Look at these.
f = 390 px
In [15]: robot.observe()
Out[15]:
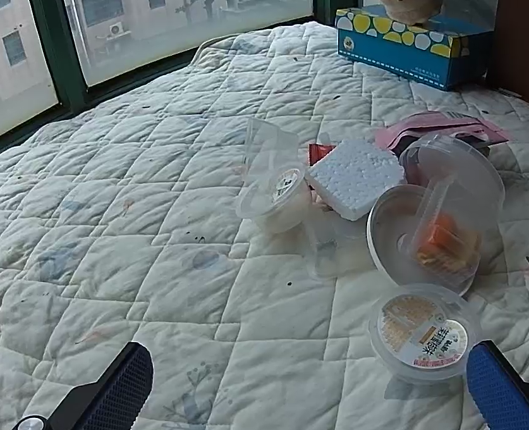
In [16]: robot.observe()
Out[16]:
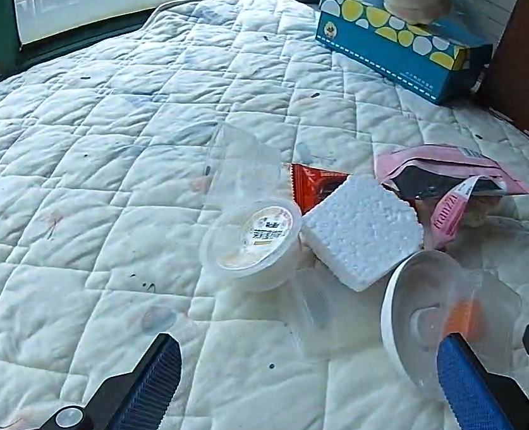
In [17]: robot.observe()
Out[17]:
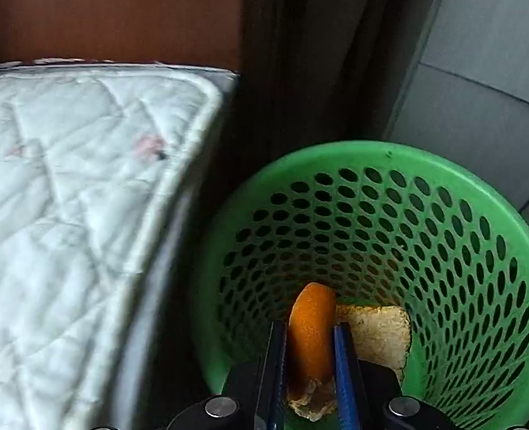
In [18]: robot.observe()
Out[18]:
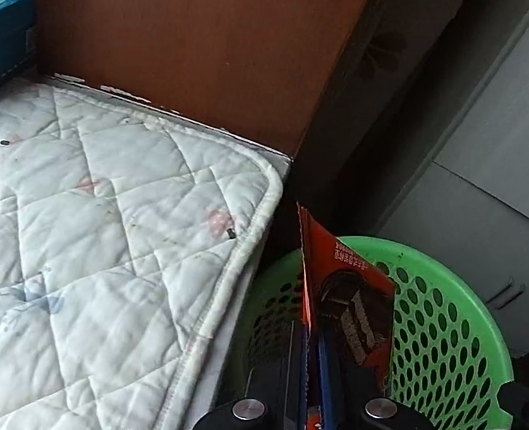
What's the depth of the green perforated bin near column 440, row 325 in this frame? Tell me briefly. Roughly 38.6cm from the viewpoint.
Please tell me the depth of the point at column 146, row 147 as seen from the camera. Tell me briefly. That's 31.4cm.
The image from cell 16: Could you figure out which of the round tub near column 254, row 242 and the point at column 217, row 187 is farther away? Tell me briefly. The point at column 217, row 187 is deeper.
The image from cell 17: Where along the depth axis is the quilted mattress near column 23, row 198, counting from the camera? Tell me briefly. 21.5cm.
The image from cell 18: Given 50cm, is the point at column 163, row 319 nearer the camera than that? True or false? true
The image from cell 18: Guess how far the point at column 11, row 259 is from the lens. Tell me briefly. That's 22.2cm.
